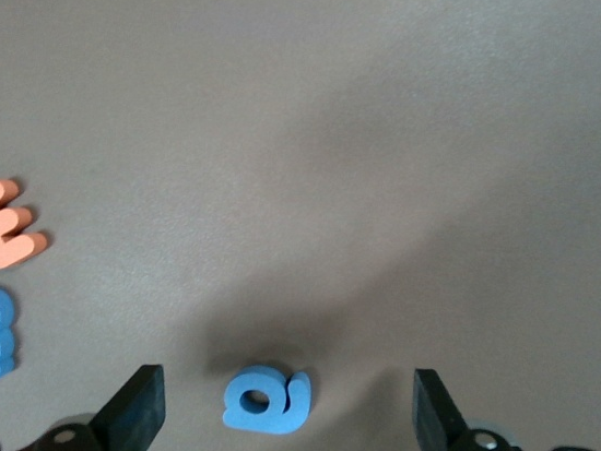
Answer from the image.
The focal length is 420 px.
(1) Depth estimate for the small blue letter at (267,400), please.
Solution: 170 millimetres
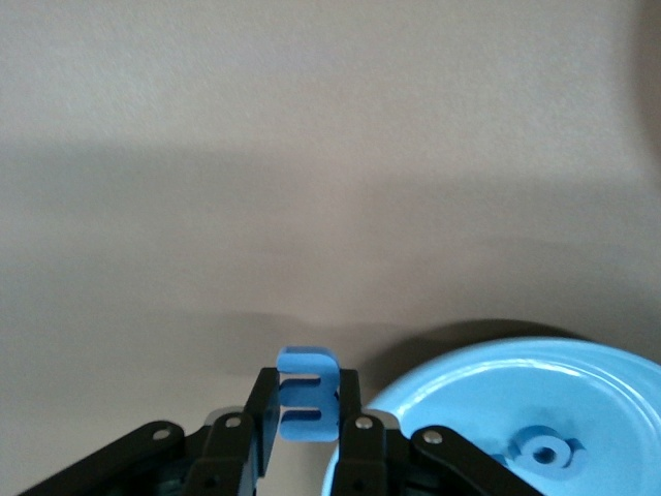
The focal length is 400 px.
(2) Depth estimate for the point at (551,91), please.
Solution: 165 millimetres
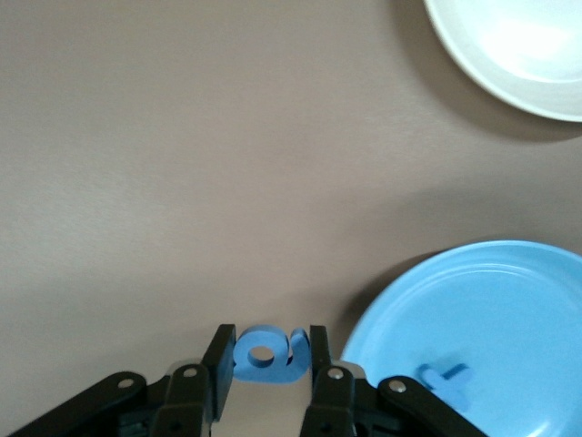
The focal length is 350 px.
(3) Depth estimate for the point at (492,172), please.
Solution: 223 millimetres
